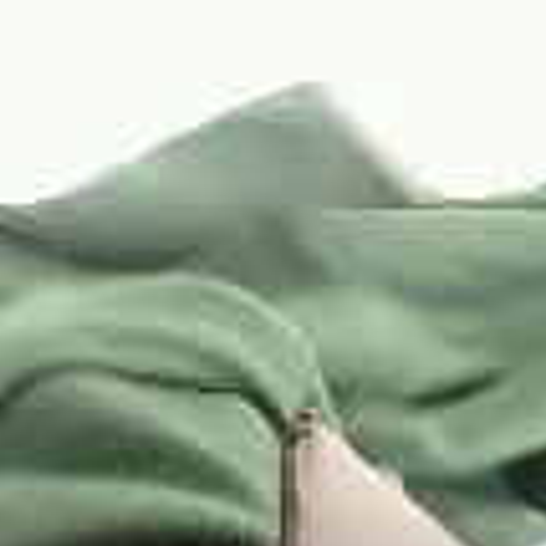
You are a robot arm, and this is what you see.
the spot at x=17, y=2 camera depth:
0.453 m
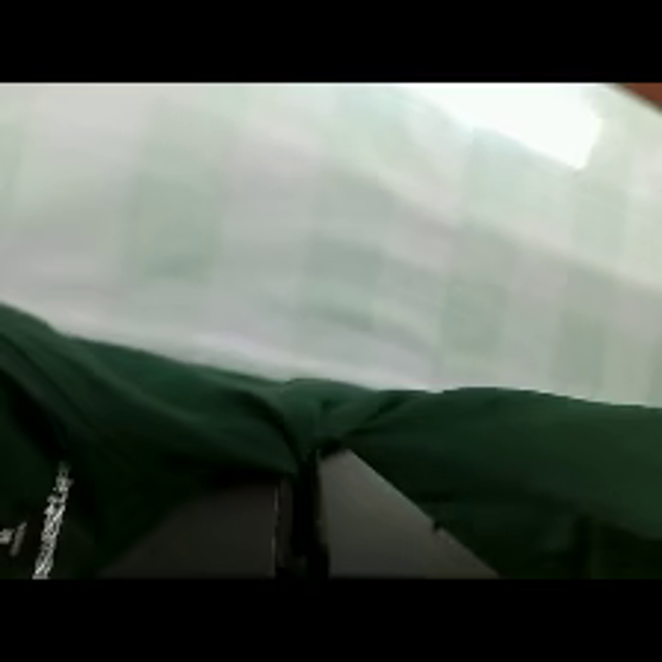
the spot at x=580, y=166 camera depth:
0.377 m
